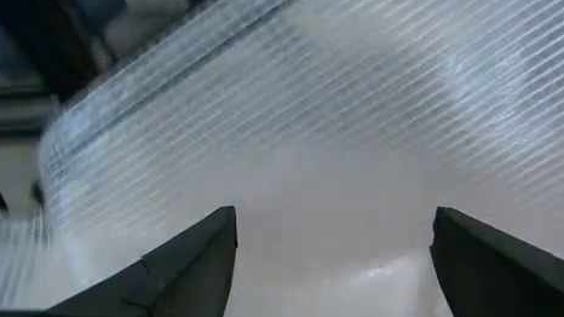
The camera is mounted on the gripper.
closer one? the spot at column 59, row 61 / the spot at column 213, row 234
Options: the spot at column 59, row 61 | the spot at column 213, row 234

the spot at column 213, row 234

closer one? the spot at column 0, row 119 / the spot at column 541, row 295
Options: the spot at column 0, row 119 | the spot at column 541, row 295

the spot at column 541, row 295

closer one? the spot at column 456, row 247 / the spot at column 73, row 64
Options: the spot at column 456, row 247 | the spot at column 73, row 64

the spot at column 456, row 247

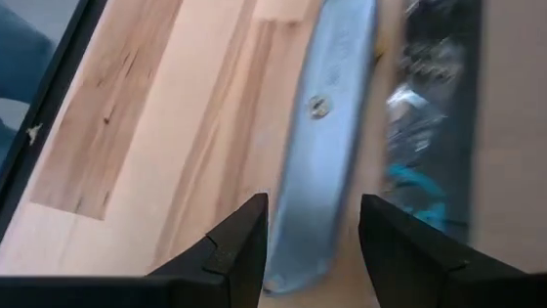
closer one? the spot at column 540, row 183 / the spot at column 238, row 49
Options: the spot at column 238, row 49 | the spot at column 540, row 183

the spot at column 540, row 183

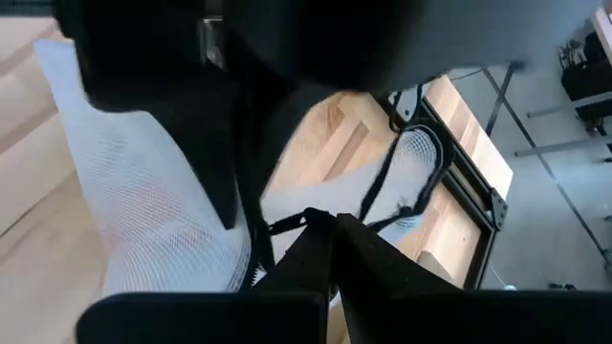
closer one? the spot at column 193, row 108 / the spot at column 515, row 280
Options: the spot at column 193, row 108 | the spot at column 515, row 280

the spot at column 193, row 108

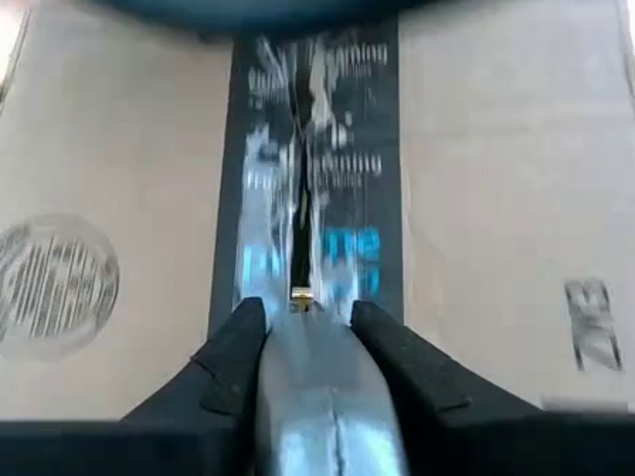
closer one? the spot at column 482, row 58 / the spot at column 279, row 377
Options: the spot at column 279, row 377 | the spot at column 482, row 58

the spot at column 279, row 377

